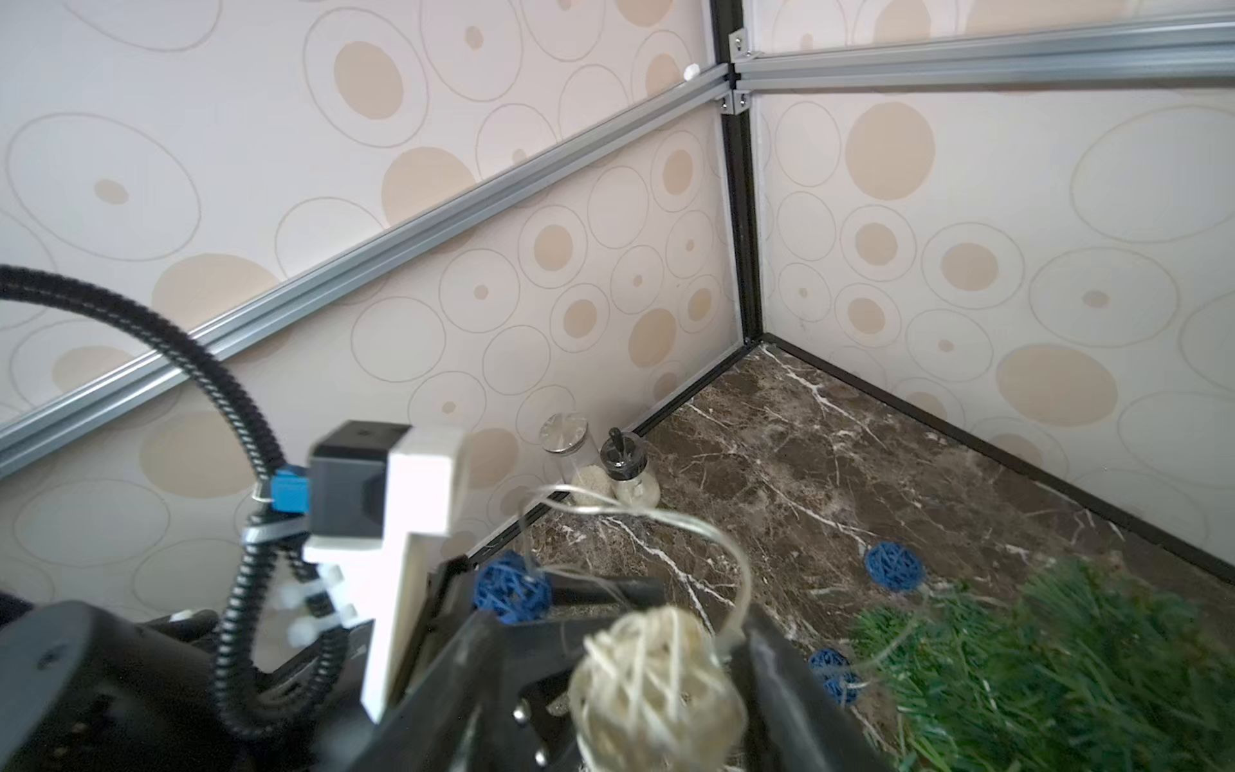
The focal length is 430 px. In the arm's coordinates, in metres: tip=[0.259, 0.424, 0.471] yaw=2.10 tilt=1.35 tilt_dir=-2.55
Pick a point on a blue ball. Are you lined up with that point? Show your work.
Blue ball: pixel (516, 593)
Going straight down, the gripper lands at: (617, 630)
Error right in the image: about -0.058 m
Error up in the image: about 0.042 m
Image right, in the arm's axes = (cos(yaw), sin(yaw)) = (cos(2.10), sin(2.10)) = (-0.505, 0.863)
Image up, in the arm's axes = (-sin(yaw), cos(yaw)) = (-0.863, -0.505)
Move = error right * image right + error up * image up = -0.058 * (-0.505, 0.863) + 0.042 * (-0.863, -0.505) = (-0.007, -0.071) m
Target = tip + move = (0.259, 0.424) + (-0.007, -0.071) = (0.252, 0.353) m
Length of the move = sqrt((-0.007)^2 + (-0.071)^2) = 0.071 m
Lined up (within 0.02 m)? 0.071 >= 0.02, so no
